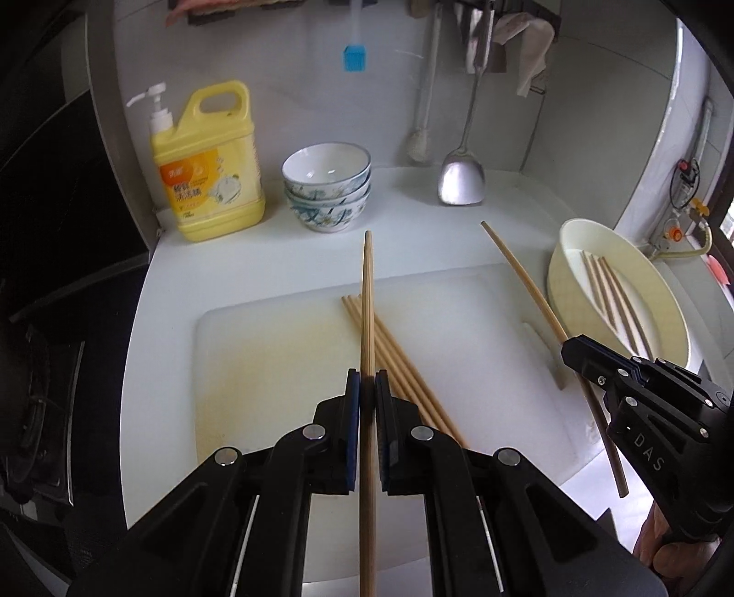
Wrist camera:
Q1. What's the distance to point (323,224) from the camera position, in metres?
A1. 0.353 m

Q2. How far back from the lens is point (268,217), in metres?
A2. 0.404 m

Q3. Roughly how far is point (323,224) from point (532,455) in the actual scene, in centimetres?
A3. 35.4 cm

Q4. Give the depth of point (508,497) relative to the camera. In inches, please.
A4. 1.9 in

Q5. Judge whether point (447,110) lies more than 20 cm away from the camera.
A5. yep

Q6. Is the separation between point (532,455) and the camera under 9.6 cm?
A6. nope

